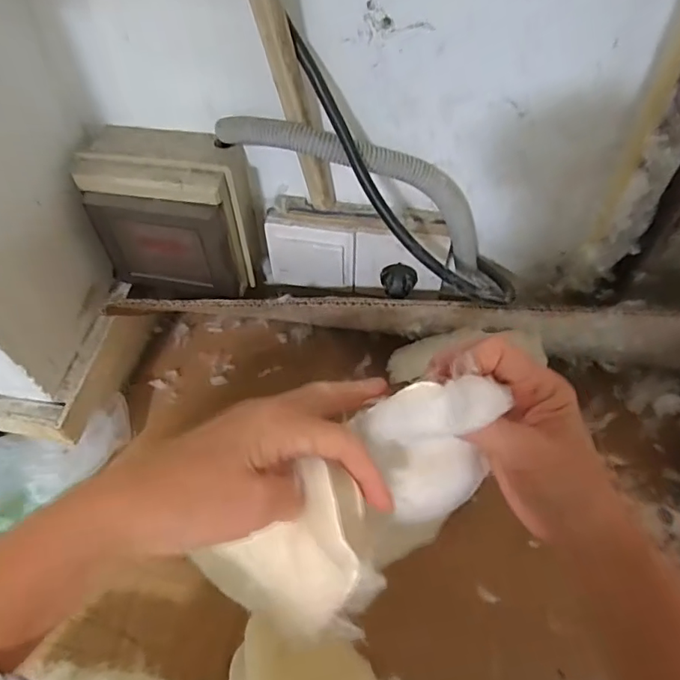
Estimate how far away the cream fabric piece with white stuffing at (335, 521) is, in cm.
28.4
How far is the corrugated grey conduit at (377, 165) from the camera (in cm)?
43.7
